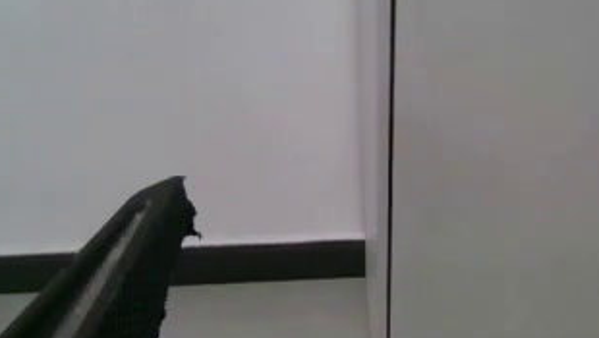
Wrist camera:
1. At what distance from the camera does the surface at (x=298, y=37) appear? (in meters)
Maybe 0.606 m.
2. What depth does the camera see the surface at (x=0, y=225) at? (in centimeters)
Looks like 73.9 cm.
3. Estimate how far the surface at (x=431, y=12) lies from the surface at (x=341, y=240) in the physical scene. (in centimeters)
That's roughly 42.0 cm.
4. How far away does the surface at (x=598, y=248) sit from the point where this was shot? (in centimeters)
Roughly 45.9 cm from the viewpoint.
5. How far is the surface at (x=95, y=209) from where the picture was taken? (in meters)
It's 0.723 m away.
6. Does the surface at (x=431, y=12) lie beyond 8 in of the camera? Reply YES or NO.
YES
